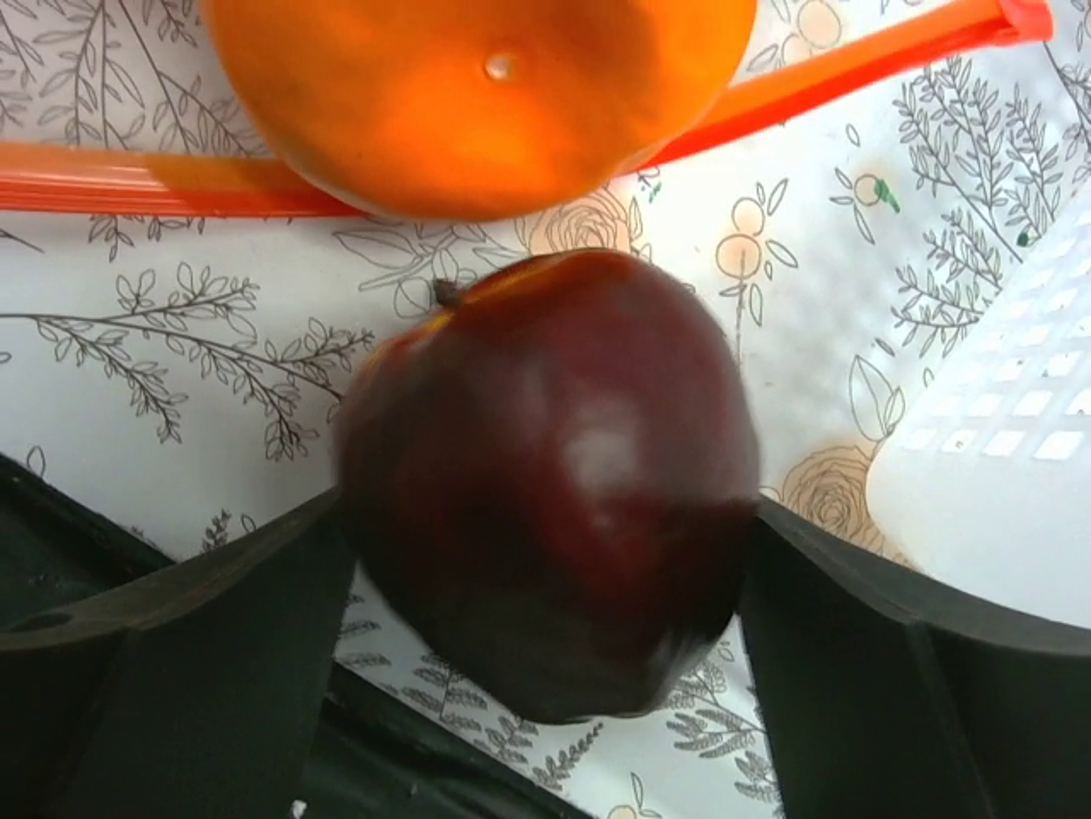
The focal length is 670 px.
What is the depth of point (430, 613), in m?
0.115
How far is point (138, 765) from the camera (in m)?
0.070
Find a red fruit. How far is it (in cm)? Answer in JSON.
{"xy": [548, 447], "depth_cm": 9.8}
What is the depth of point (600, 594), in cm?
10.2
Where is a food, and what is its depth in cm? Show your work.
Pixel: (427, 110)
Edge pixels: (248, 110), (706, 110)
Span in pixels = 706 − 248 = 458 px
Actual span ≈ 7.2 cm
Distance from the camera = focal length × actual span / span in pixels = 670 × 7.2 / 458 = 10.5 cm
